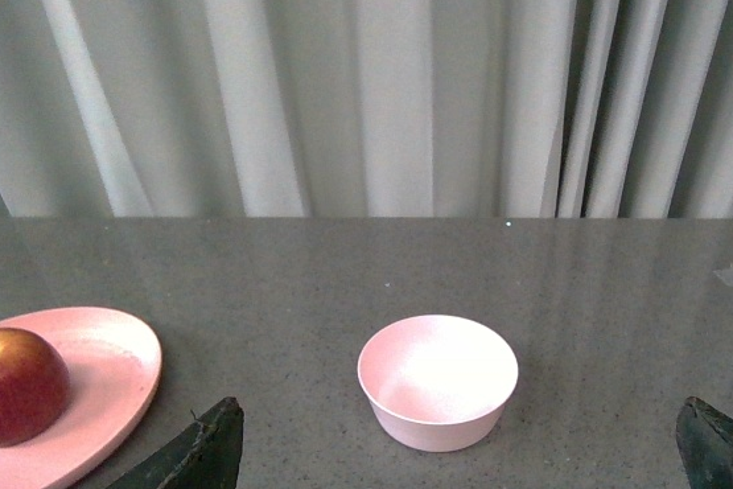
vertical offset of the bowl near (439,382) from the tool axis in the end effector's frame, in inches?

8.6 inches down

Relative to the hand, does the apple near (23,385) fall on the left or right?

Left

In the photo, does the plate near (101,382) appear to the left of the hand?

Yes

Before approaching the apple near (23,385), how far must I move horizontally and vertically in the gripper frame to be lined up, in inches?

11.4 inches left, 6.8 inches down

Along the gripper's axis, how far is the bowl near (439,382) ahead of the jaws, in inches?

10.8 inches

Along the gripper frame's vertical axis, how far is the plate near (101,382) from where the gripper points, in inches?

8.5 inches down

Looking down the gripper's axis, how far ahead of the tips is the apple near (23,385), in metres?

0.212 metres

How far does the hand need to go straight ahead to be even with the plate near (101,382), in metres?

0.266 metres

